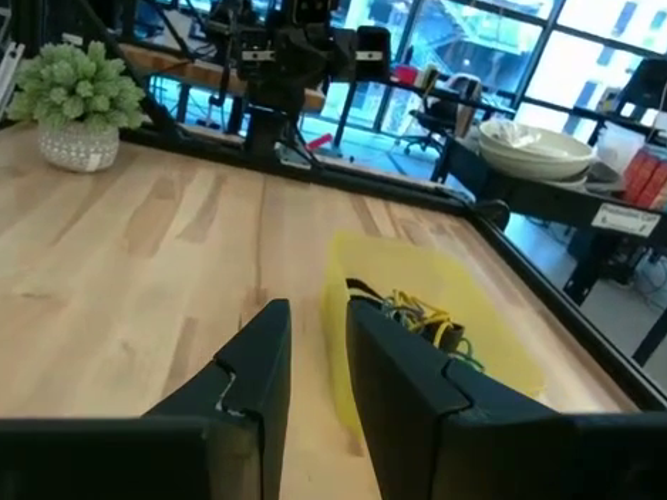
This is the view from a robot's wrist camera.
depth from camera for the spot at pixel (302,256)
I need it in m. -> 0.51 metres
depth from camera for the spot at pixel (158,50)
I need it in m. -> 1.63 metres
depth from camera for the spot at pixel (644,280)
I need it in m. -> 3.36 metres
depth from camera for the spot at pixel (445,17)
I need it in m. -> 4.59 metres
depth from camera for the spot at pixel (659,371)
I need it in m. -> 2.35 metres
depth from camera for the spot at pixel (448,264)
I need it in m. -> 0.45 metres
